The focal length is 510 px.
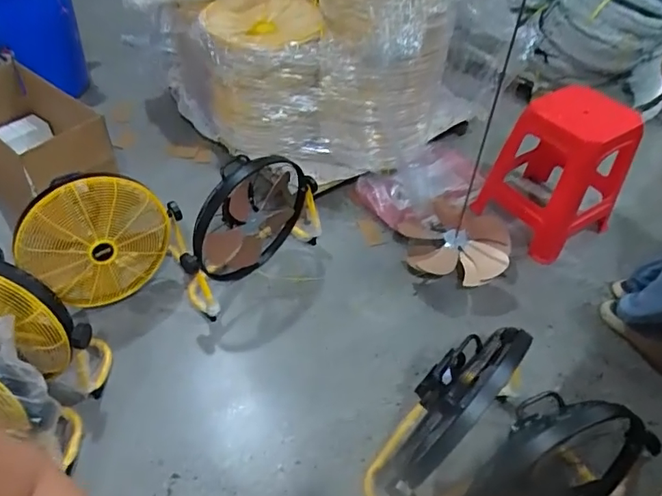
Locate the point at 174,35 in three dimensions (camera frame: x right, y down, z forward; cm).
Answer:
(-63.0, -85.2, 199.6)

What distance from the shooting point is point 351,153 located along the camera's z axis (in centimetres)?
184.8

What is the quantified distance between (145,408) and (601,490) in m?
1.169

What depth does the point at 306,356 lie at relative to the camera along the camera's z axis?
147.3cm

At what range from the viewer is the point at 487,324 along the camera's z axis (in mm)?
1613

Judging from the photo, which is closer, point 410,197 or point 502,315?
point 502,315

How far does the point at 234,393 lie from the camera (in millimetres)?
1440

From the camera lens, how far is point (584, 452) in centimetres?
114.1

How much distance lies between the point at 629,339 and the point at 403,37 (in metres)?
1.064

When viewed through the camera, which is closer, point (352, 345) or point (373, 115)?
point (352, 345)

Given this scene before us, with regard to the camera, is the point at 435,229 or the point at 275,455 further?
the point at 435,229

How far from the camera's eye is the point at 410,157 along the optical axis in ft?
5.968

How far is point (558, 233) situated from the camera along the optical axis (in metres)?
1.723

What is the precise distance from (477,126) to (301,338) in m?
1.133

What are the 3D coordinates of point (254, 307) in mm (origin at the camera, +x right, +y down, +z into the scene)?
(-258, 202, 1691)

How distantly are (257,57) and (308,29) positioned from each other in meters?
0.192

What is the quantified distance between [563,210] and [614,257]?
0.247m

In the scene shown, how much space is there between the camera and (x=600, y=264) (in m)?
1.749

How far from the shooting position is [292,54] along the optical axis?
1579 mm

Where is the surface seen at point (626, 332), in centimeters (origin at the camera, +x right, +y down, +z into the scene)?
(84.7, 24.3, 151.1)

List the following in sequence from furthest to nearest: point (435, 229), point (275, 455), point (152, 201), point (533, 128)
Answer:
point (435, 229), point (533, 128), point (152, 201), point (275, 455)

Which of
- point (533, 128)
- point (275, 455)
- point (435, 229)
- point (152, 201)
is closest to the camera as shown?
point (275, 455)

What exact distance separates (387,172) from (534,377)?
85.1cm
